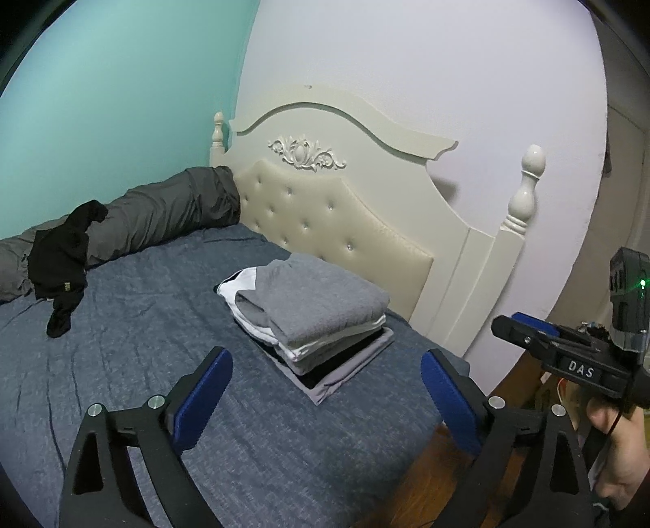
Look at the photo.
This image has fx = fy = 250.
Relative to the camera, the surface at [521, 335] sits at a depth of 6.1in.
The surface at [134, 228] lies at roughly 31.0in from the camera.
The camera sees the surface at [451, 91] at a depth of 18.6in.
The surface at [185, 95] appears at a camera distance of 34.0in.
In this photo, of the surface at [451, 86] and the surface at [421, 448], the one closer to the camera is the surface at [421, 448].
